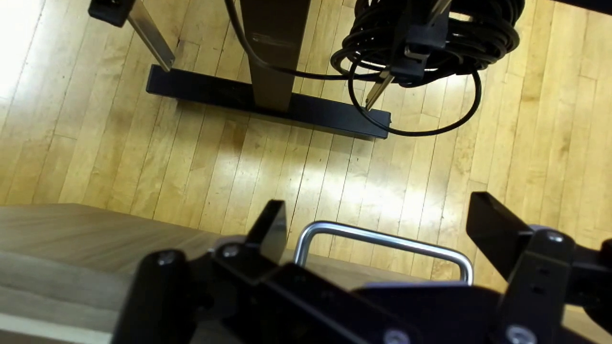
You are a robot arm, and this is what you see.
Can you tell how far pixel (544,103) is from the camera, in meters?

1.039 meters

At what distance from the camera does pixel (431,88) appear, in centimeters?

100.2 centimeters

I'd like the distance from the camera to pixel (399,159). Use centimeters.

97.4 centimeters

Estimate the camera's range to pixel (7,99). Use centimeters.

87.9 centimeters

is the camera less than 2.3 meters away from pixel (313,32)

yes

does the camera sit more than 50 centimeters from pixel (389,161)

yes

